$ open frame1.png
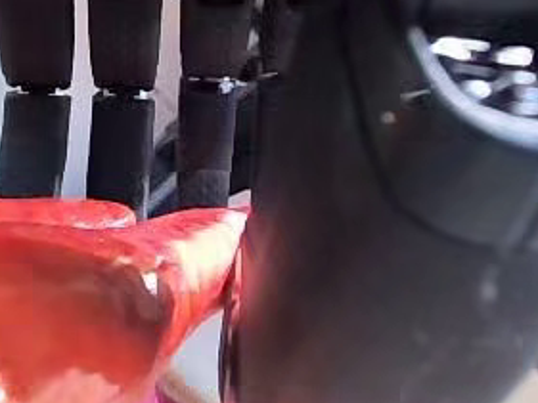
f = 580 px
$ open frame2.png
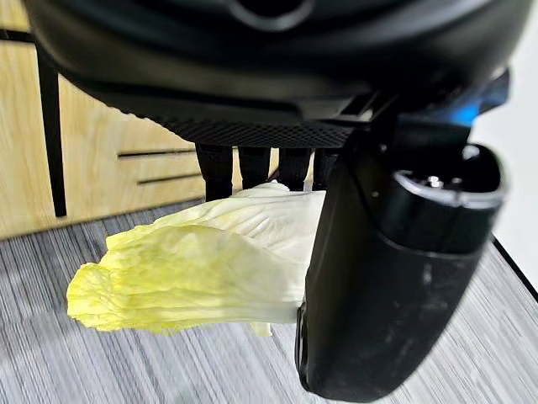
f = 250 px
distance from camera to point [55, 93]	285 mm
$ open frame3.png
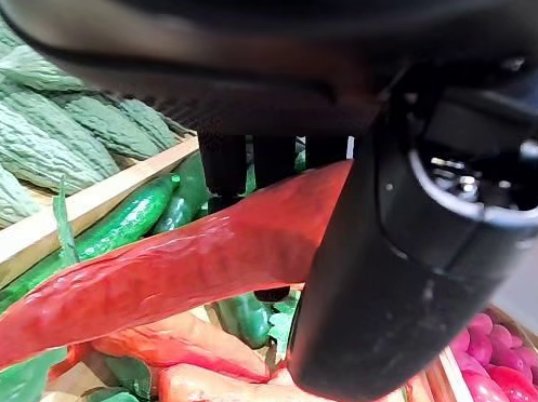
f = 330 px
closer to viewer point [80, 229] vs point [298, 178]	point [298, 178]
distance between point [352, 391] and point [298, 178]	62 mm
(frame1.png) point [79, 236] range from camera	74 mm
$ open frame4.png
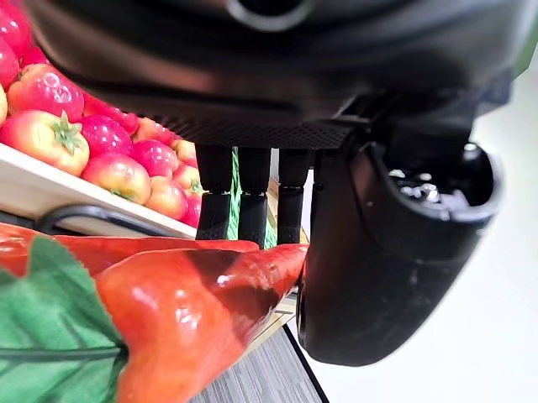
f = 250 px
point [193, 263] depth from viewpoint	63 mm
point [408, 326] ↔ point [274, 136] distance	73 mm
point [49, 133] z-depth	247 mm
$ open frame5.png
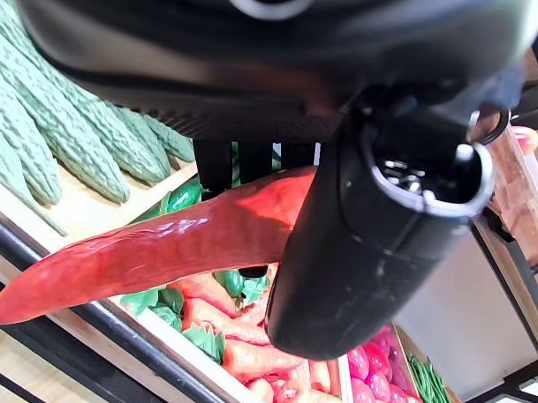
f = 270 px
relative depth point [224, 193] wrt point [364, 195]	62 mm
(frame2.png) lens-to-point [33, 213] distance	425 mm
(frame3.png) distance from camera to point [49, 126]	298 mm
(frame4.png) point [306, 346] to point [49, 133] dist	312 mm
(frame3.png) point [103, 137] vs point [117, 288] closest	point [117, 288]
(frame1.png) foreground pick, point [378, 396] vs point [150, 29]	point [378, 396]
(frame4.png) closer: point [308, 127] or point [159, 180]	point [308, 127]
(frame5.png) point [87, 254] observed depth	120 mm
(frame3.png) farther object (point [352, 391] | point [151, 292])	point [151, 292]
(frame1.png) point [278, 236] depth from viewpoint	62 mm
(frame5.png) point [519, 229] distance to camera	460 mm
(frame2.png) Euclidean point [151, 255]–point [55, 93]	301 mm
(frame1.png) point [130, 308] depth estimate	75 mm
